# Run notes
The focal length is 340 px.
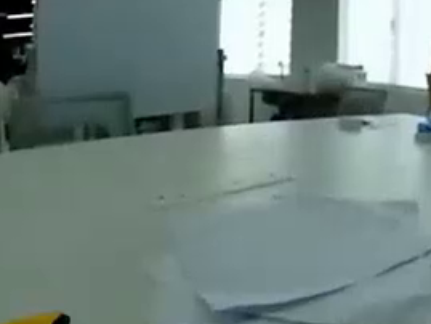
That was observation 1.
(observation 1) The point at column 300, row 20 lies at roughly 312 centimetres from the camera.
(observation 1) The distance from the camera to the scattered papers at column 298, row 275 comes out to 33 centimetres.
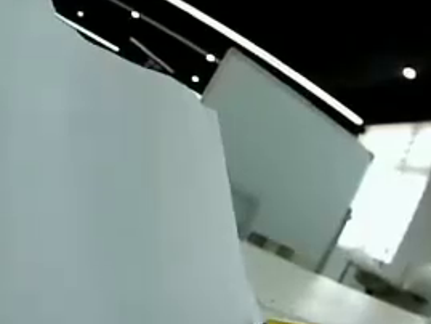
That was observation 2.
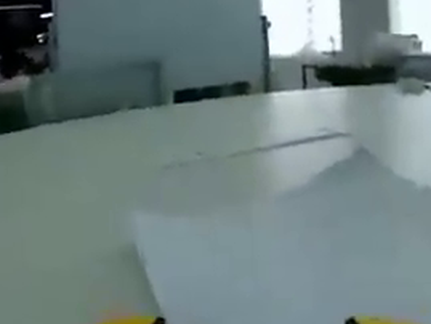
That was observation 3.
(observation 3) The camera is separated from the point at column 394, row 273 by 15 centimetres.
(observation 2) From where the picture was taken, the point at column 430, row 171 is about 306 centimetres away.
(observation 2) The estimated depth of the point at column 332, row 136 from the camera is 148 centimetres.
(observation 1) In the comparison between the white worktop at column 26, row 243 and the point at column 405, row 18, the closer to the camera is the white worktop at column 26, row 243.
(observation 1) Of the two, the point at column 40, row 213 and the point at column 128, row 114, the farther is the point at column 128, row 114.
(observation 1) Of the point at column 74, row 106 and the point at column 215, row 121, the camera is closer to the point at column 74, row 106.
